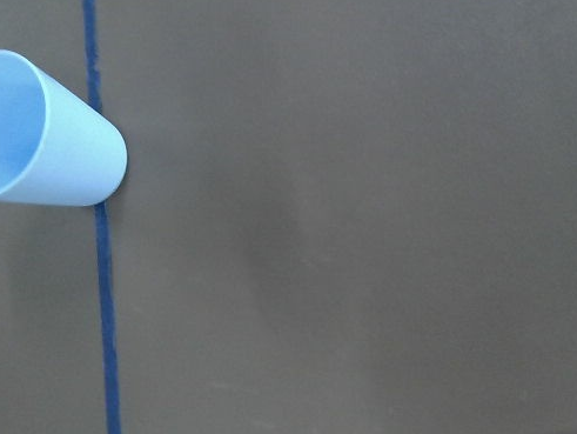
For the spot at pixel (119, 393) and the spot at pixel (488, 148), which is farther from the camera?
The spot at pixel (119, 393)

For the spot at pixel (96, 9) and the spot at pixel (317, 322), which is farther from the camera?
The spot at pixel (96, 9)

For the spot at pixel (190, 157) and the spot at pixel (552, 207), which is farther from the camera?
The spot at pixel (190, 157)

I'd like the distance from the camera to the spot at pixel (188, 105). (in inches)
13.5 in

